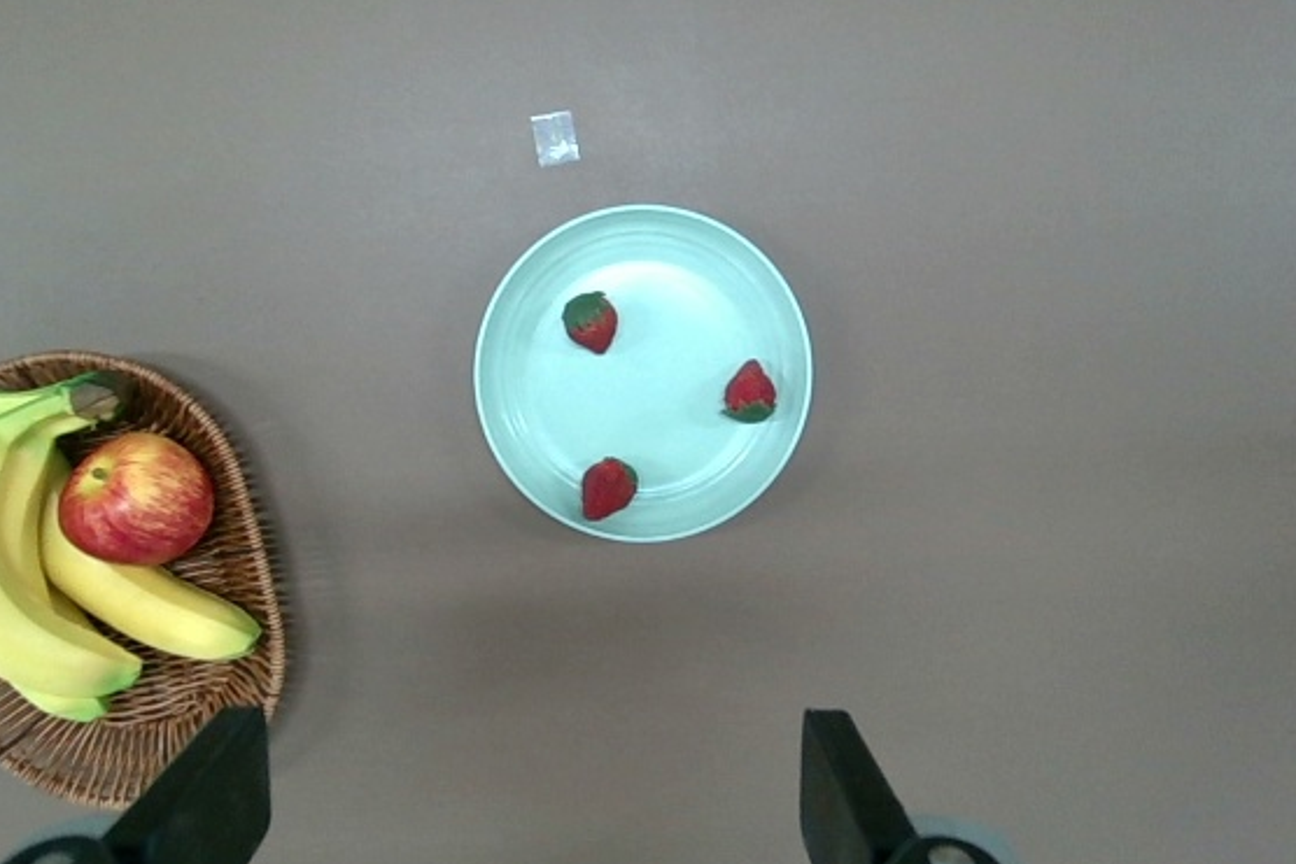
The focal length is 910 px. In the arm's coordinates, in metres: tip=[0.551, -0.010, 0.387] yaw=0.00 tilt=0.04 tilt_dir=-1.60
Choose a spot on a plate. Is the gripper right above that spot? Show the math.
Plate: at (539, 429)
Spot straight below the gripper: (579, 411)
Offset right in the image: about -0.024 m
Offset up in the image: about -0.011 m
Image right, in the arm's axes = (cos(yaw), sin(yaw)) = (cos(0.00), sin(0.00)) = (1.000, 0.000)
Image up, in the arm's axes = (-sin(yaw), cos(yaw)) = (0.000, 1.000)
Move = offset right * image right + offset up * image up = -0.024 * (1.000, 0.000) + (-0.011) * (0.000, 1.000) = (-0.024, -0.011) m
Target = tip + move = (0.551, -0.010) + (-0.024, -0.011) = (0.527, -0.021) m
Distance to move = sqrt((-0.024)^2 + (-0.011)^2) = 0.026 m
Lined up (within 0.02 m)? 0.026 >= 0.02, so no
